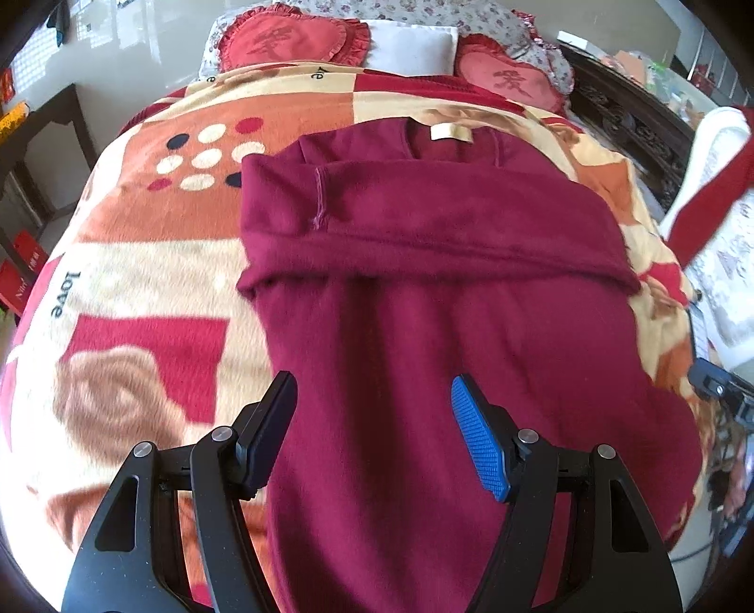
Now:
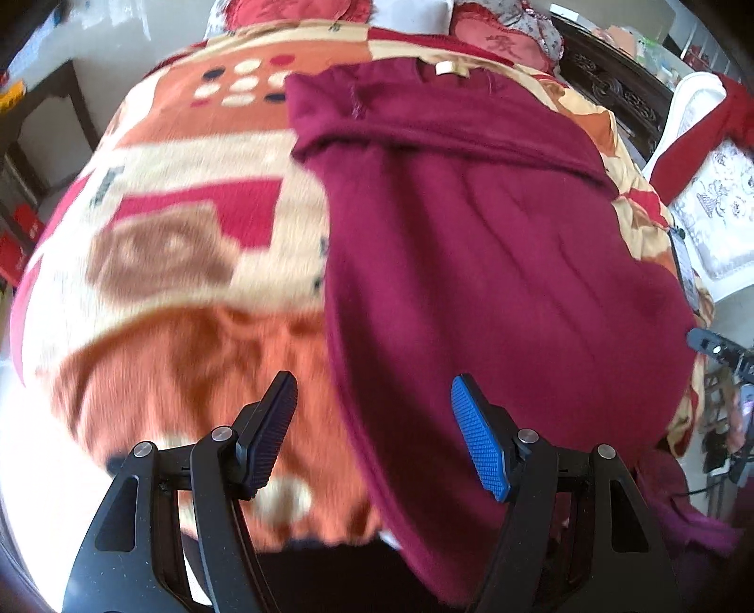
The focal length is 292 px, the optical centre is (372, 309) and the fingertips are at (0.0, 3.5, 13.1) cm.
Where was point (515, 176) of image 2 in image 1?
[517, 299]
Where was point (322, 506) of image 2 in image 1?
out of view
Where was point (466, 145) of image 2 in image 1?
[459, 262]
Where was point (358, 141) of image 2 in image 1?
[313, 277]
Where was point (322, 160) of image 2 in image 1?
[269, 306]
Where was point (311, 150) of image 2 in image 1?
[257, 287]
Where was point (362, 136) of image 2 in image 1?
[318, 272]
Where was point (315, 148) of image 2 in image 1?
[262, 286]
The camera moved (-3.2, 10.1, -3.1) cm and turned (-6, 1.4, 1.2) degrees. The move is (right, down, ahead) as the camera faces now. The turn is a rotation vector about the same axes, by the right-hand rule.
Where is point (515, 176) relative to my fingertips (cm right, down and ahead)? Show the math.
Same point in image 1: (517, 299)
Lens distortion: too large to triangulate
Depth: about 24.2 cm
Right of the camera: about 14.1 cm
Down from the camera: about -13.2 cm
From the fingertips = (right, down, depth) - fingertips = (14.1, -13.2, 24.2) - (0.0, 3.5, 13.1) = (14.1, -16.7, 11.1) cm
Is that point where the fingertips would close? no
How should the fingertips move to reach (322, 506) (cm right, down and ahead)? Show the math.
Same point in image 1: out of view, so can't triangulate
Depth: about 13.8 cm
Right of the camera: about -2.9 cm
Down from the camera: about 11.3 cm
From the fingertips = (right, down, depth) - fingertips = (-2.9, 11.3, 13.8) - (0.0, 3.5, 13.1) = (-2.9, 7.8, 0.7) cm
Is that point where the fingertips would close? no
